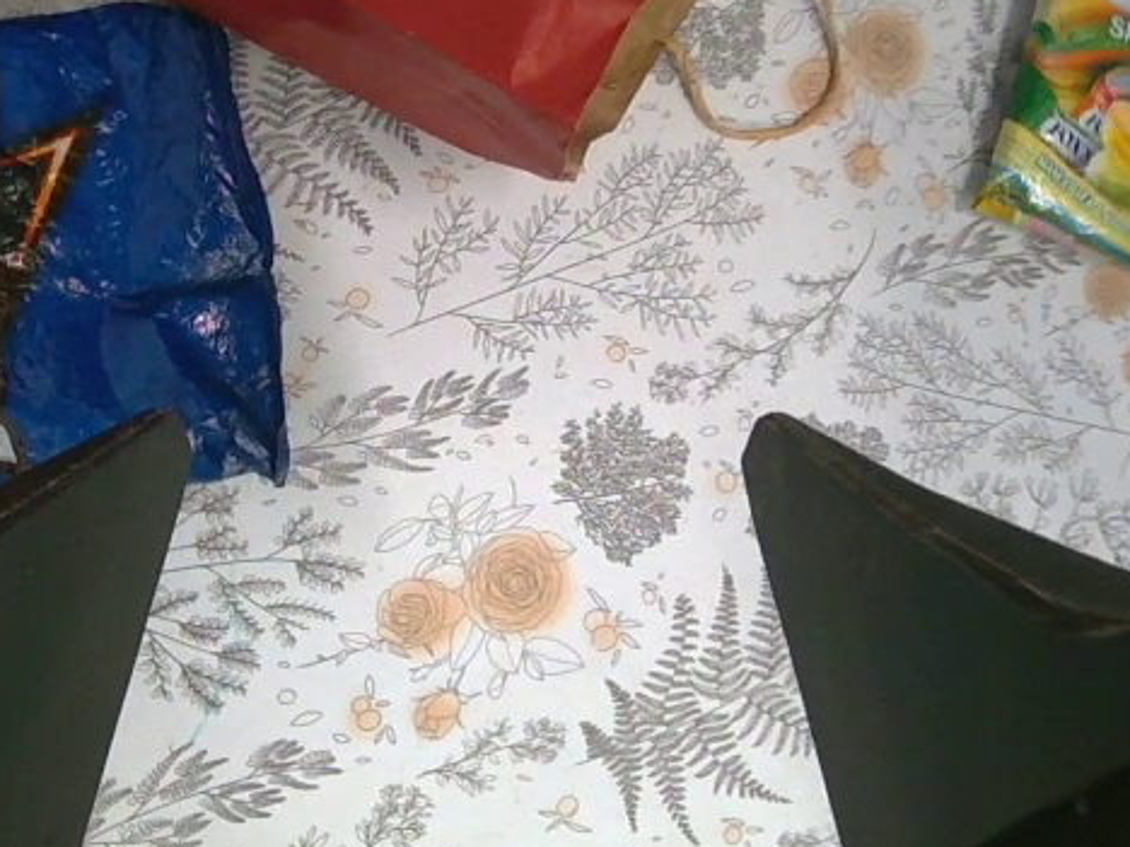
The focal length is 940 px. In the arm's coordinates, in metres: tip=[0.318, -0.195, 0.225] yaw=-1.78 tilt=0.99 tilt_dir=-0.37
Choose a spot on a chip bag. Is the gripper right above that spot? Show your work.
Chip bag: pixel (1121, 145)
Going straight down, the gripper lands at: (336, 417)
Gap right in the picture ≈ 0.347 m
Gap up in the picture ≈ 0.122 m
Picture right, in the arm's axes = (cos(yaw), sin(yaw)) = (cos(-1.78), sin(-1.78)) = (-0.208, -0.978)
Picture up, in the arm's axes = (-sin(yaw), cos(yaw)) = (0.978, -0.208)
Move = gap right × picture right + gap up × picture up = 0.347 × (-0.208, -0.978) + 0.122 × (0.978, -0.208) = (0.047, -0.365) m
New position = tip + move = (0.318, -0.195) + (0.047, -0.365) = (0.365, -0.560) m
Length of the move = √(0.047² + (-0.365)²) = 0.368 m
Lined up (within 0.02 m)? 0.368 ≥ 0.02, so no
